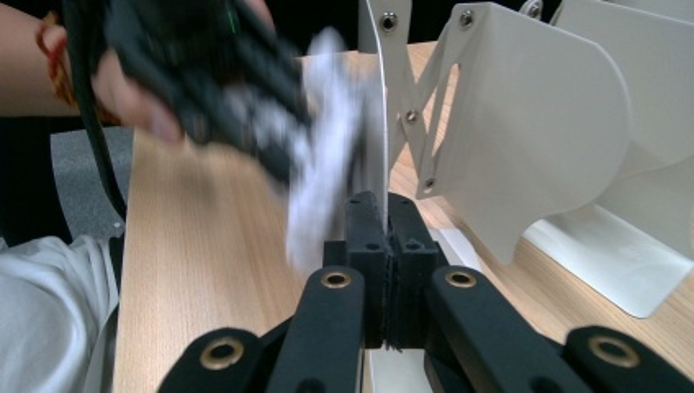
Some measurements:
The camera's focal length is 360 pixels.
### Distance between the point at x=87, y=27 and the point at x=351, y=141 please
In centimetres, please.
17.7

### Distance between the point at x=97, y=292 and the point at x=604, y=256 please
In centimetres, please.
39.9

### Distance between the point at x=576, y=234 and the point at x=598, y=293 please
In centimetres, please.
5.3

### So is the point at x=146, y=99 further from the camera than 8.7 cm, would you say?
Yes

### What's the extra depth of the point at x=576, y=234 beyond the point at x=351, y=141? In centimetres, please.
11.5

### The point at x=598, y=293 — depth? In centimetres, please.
23.8

